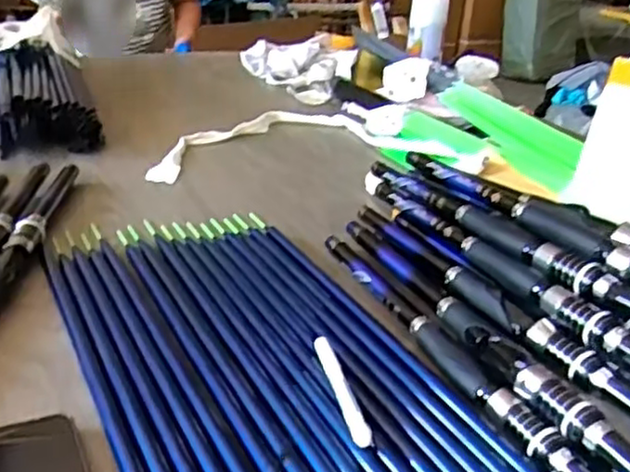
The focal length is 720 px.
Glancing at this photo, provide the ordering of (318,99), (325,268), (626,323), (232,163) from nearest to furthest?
(626,323) < (325,268) < (232,163) < (318,99)

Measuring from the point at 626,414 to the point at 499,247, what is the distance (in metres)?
0.18

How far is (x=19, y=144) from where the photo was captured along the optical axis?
97.1 centimetres

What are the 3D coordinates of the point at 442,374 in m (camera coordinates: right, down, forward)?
(0.101, 0.110, 0.574)

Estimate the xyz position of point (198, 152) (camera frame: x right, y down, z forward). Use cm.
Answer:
(-16.6, -11.9, 102.6)

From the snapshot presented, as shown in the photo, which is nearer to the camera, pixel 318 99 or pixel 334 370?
pixel 334 370

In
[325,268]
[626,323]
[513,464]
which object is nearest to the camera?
[513,464]

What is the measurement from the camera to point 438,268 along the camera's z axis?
68.5 cm

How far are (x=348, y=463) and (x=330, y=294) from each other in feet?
0.71

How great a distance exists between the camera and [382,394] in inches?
21.28

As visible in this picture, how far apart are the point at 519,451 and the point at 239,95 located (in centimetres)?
96.6

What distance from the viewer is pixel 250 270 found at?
0.71 metres

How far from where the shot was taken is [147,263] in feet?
2.34

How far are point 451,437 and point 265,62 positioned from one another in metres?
1.15

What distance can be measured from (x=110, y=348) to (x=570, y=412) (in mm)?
346

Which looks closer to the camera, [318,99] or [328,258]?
[328,258]

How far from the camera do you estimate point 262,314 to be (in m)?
0.64

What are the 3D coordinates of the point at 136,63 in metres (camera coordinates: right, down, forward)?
(-0.379, -0.367, 1.535)

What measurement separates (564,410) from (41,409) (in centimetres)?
36.3

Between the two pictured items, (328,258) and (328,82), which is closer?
(328,258)

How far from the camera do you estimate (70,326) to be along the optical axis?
0.60 m

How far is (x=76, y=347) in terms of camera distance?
578 mm

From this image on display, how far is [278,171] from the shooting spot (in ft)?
3.28
